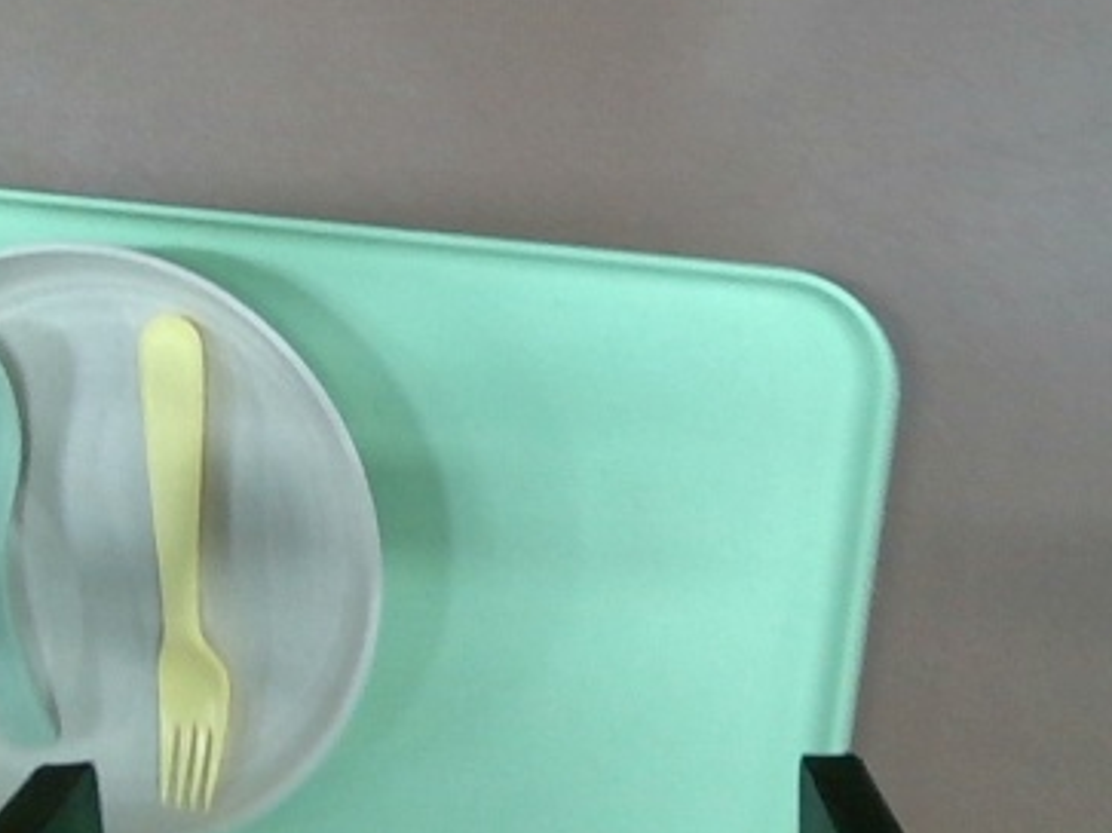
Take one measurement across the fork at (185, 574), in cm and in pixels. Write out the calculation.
Real span ~ 16.3 cm
Edges: (173, 313), (197, 806)
Span in pixels = sqrt((197 - 173)**2 + (806 - 313)**2) = 494 px
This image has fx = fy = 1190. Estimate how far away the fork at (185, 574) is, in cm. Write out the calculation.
Depth = focal length * real span / span in pixels = 1190 * 16.3 / 494 = 39.3 cm
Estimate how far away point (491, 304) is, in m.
0.368
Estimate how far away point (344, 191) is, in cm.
37.4
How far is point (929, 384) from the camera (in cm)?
35.2
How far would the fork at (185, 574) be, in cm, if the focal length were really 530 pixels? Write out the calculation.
Depth = focal length * real span / span in pixels = 530 * 16.3 / 494 = 17.5 cm
